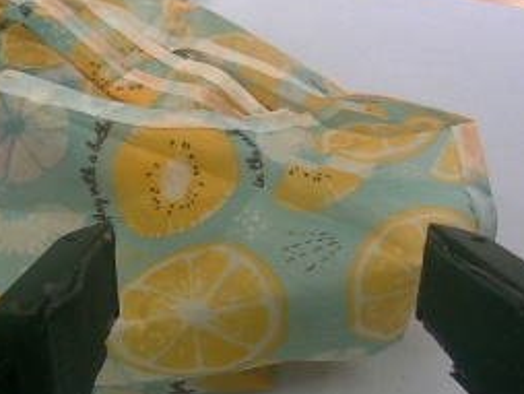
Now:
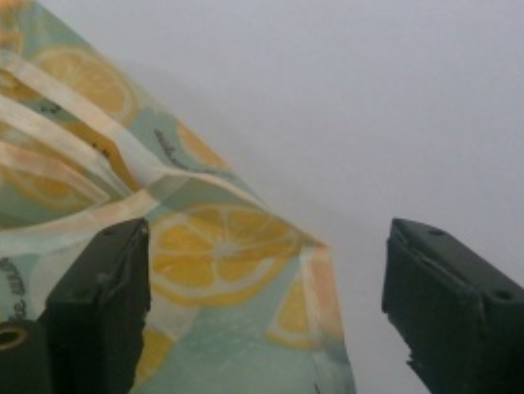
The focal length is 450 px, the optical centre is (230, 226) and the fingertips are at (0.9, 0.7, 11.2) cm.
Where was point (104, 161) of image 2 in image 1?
[263, 109]
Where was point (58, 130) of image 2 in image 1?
[234, 84]
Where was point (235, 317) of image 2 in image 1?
[405, 166]
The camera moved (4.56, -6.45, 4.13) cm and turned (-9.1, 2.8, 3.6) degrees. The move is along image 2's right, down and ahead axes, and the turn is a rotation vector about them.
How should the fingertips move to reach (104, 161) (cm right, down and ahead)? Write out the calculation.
Same point in image 1: (263, 109)
Lens distortion: small
Corrected for the turn = (263, 109) rotated by (9.1, -2.8, -3.6) degrees = (232, 28)
Parallax in y = 28 - 161 = -133 px
Pixels from centre = 28 - 226 = -198 px
Depth = (focal length × move down - pixels from centre × move ahead) / parallax = (450 × (-6.45) - (-198) × 4.13) / (-133) = (-2902.5 - (-817.74)) / (-133) = -2084.76 / (-133) = 15.7 cm
Right of the camera = (x - centre x) × depth / focal length = (104 - 230) × 15.7 / 450 = -4.4 cm
Down from the camera = (y - centre y) × depth / focal length = (161 - 226) × 15.7 / 450 = -2.3 cm
Offset = (right, down, depth) - fingertips = (-4.4, -2.3, 15.7) - (0.9, 0.7, 11.2) = (-5.3, -3.0, 4.5) cm
Would the fingertips close on that exact spot? no
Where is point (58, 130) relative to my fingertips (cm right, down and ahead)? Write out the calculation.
Same point in image 1: (234, 84)
Lens distortion: small
Corrected for the turn = (234, 84) rotated by (9.1, -2.8, -3.6) degrees = (200, 1)
Parallax in x = 200 - 58 = 142 px
Pixels from centre = 200 - 230 = -30 px
Depth = (focal length × move right - pixels from centre × move ahead) / parallax = (450 × 4.56 - (-30) × 4.13) / 142 = (2052 - (-123.9)) / 142 = 2175.9 / 142 = 15.3 cm
Right of the camera = (x - centre x) × depth / focal length = (58 - 230) × 15.3 / 450 = -5.8 cm
Down from the camera = (y - centre y) × depth / focal length = (130 - 226) × 15.3 / 450 = -3.3 cm
Offset = (right, down, depth) - fingertips = (-5.8, -3.3, 15.3) - (0.9, 0.7, 11.2) = (-6.7, -4.0, 4.1) cm
Would the fingertips close on that exact spot? no
